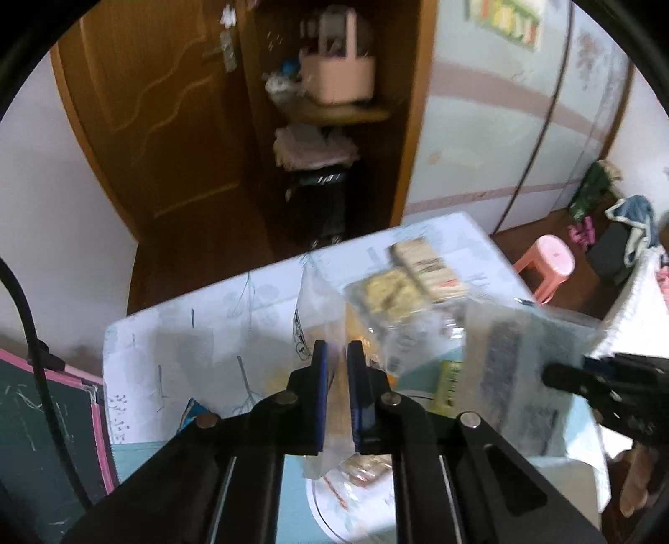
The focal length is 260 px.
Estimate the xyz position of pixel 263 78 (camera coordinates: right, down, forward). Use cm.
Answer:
(-27.9, -83.0, 76.8)

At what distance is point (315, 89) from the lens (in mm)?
603

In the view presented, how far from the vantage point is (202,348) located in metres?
0.279

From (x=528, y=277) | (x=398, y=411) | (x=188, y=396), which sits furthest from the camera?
(x=528, y=277)

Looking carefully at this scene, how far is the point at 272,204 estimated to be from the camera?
1288 mm

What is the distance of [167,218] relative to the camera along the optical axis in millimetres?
1151

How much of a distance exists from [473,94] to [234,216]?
1.259m

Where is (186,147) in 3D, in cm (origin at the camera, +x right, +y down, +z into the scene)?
(-66.7, -62.0, 91.4)

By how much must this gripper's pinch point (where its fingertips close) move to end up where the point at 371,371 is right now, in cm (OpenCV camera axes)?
(1.5, -0.1, -3.6)

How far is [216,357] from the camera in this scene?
27.3cm

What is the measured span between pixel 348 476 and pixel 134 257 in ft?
4.776

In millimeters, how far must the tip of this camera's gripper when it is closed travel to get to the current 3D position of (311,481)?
177

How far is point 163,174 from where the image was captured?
0.958m

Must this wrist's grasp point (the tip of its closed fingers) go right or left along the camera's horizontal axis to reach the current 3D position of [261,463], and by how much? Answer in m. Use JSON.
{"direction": "left", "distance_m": 0.017}

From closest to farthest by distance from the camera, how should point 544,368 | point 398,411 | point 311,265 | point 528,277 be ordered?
point 398,411 < point 544,368 < point 311,265 < point 528,277

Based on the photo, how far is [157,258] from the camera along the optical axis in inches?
46.09

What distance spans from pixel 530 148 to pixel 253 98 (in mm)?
1227

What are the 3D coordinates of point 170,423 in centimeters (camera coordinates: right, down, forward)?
(-18.9, 16.2, 22.4)

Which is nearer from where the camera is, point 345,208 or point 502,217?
point 345,208

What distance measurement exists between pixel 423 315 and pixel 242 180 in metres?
1.206

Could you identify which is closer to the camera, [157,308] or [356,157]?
[157,308]

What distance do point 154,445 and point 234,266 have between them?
39.50 inches

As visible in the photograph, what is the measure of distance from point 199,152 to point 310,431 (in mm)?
1267

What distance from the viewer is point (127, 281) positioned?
3.245 ft

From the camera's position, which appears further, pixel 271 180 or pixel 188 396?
pixel 271 180

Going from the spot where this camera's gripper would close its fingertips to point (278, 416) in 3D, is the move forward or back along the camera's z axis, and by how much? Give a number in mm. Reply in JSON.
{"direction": "back", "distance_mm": 62}

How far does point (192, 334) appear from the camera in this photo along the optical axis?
0.944ft
